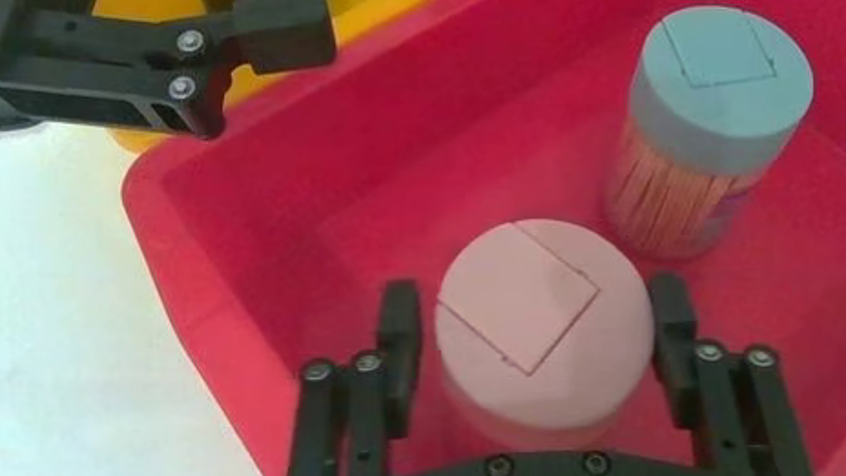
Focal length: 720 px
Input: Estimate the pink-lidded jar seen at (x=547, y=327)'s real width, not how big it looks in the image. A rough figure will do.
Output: 4 centimetres
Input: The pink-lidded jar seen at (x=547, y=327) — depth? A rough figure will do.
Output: 14 centimetres
